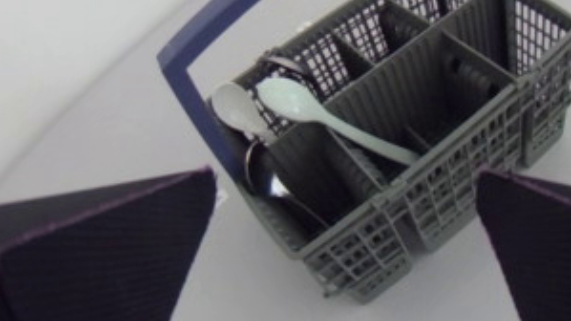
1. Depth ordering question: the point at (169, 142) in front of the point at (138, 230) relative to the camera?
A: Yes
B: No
B
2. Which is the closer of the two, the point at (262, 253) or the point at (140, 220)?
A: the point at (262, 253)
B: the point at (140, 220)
B
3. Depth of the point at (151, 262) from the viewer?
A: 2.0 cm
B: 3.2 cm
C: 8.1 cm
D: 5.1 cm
C
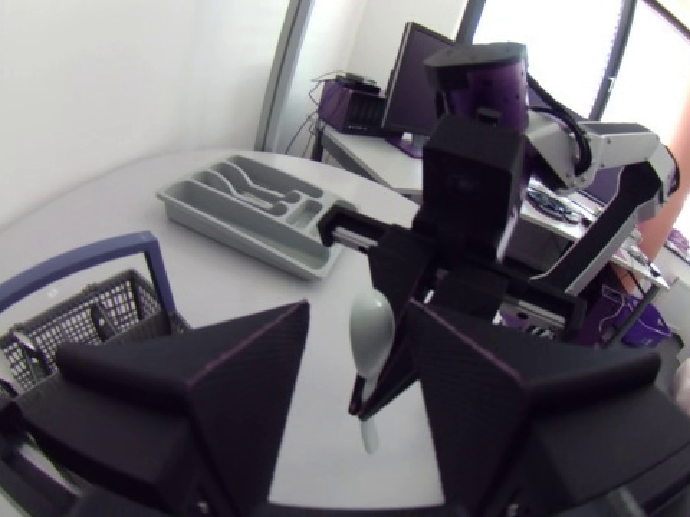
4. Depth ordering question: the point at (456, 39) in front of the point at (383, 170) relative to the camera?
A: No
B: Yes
A
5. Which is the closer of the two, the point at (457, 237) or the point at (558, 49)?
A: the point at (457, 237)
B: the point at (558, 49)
A
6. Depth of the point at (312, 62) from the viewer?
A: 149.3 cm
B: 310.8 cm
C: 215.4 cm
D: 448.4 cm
A
